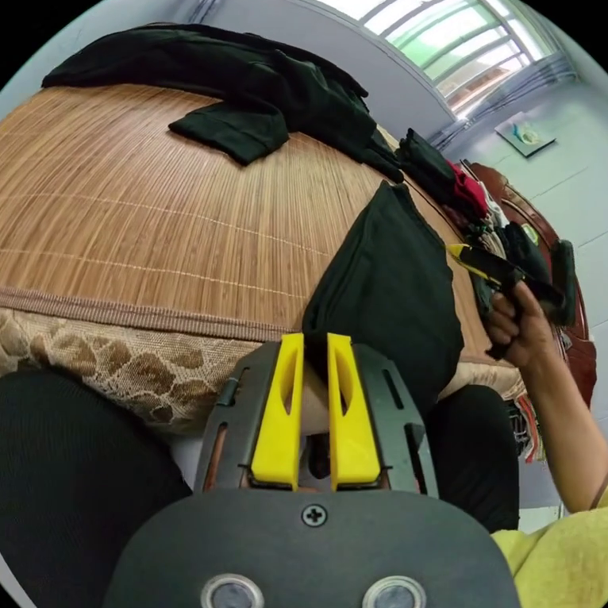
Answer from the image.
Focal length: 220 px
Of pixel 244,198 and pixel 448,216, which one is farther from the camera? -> pixel 448,216
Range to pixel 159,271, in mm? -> 160
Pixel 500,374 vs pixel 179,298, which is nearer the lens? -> pixel 179,298
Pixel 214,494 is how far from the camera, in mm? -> 42
